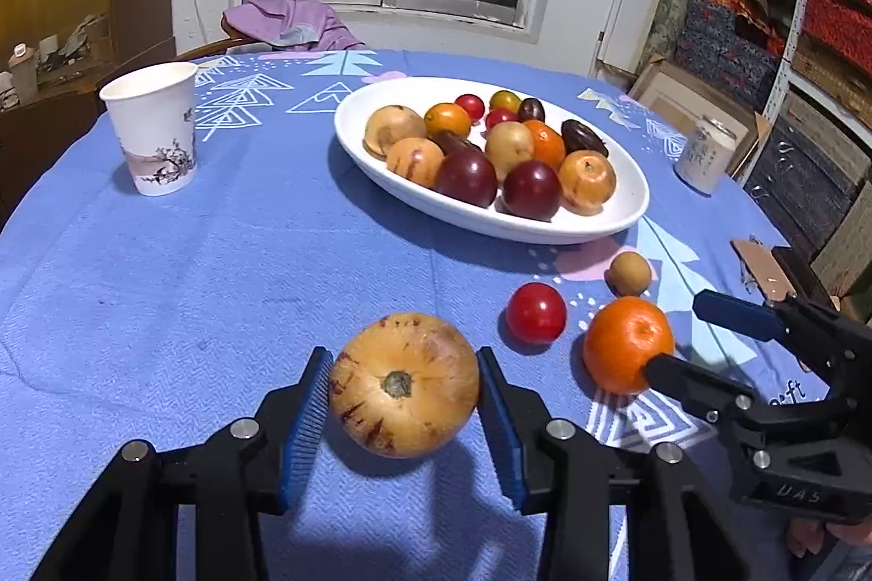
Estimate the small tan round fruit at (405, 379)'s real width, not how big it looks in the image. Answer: I'd estimate 4.5 centimeters.
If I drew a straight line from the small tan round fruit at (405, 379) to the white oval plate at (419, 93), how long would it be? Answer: Best guess: 31.7 centimeters.
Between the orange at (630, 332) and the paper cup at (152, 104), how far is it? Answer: Looks like 29.0 centimeters.
